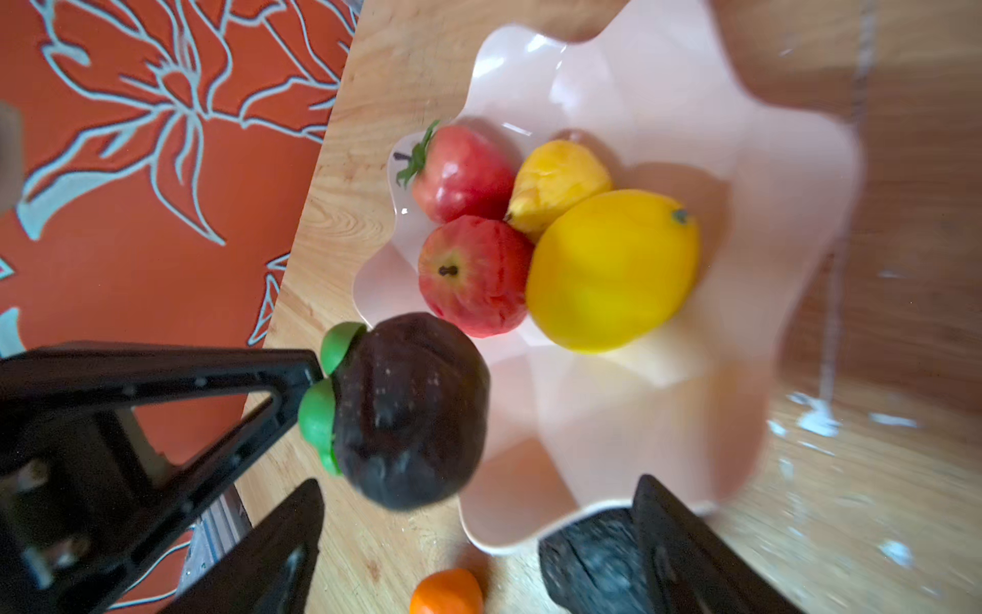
Query: What is the depth gap between the gripper fingertips and the pale pink fruit bowl near (x=660, y=408), along the approach direction only?
Result: Approximately 5.0 cm.
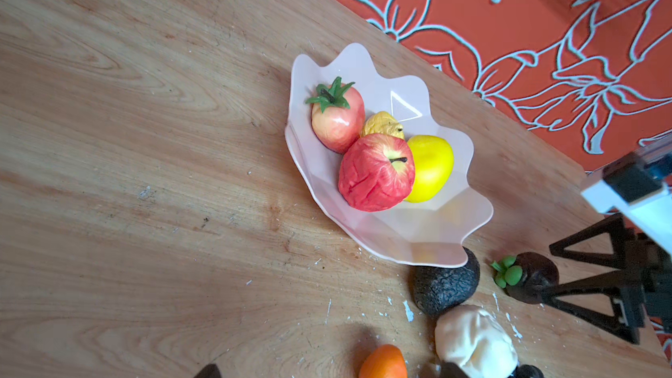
Query: What is the depth gap between the gripper fingertips and the fruit bowl near (x=415, y=234), along the approach direction only?
Result: Approximately 19.7 cm.
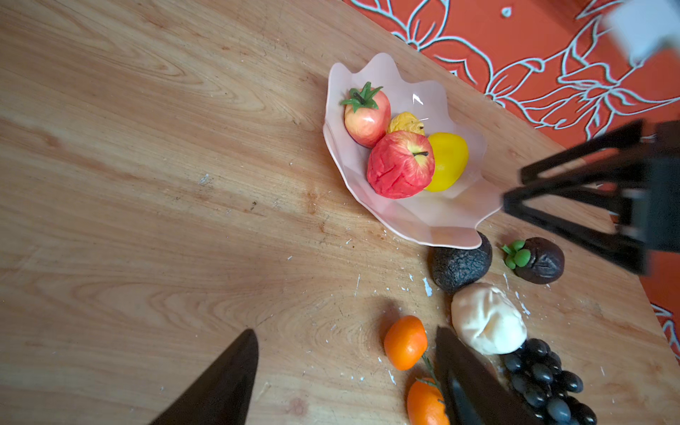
Query: What is the depth gap between the gripper fingertips and the fruit bowl near (x=435, y=219), along the approach direction only?
Result: Approximately 19.5 cm.
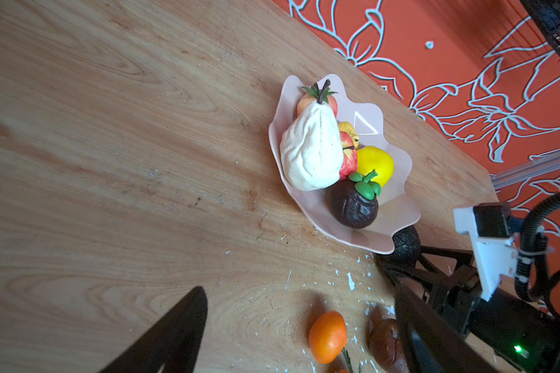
Query: What is the depth gap between the gripper fingertips and the fruit bowl near (x=398, y=213), along the approach direction only?
Result: Approximately 19.1 cm.
